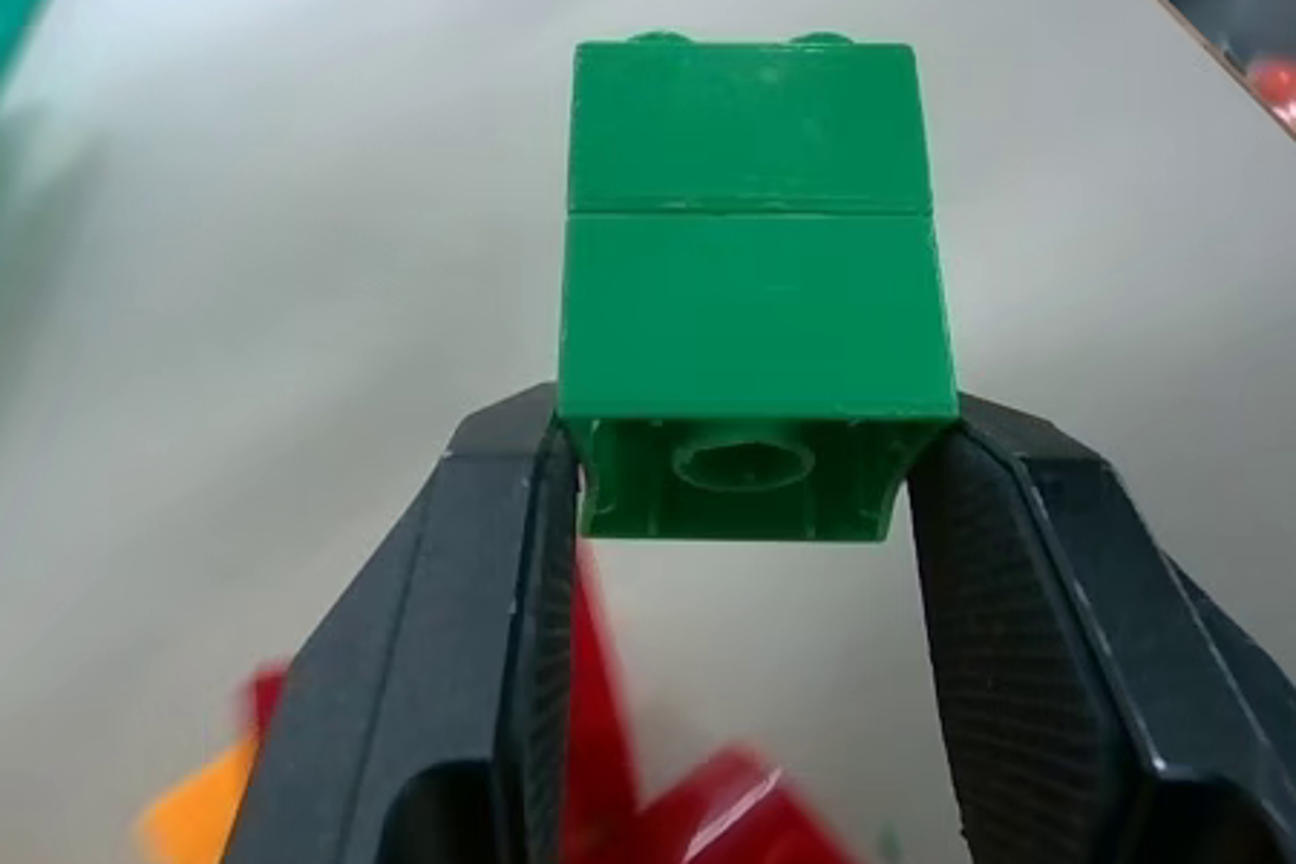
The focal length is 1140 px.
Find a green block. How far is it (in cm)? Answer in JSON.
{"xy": [750, 275], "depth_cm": 9.0}
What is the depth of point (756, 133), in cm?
9.7
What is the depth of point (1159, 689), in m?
0.06
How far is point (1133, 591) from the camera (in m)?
0.07
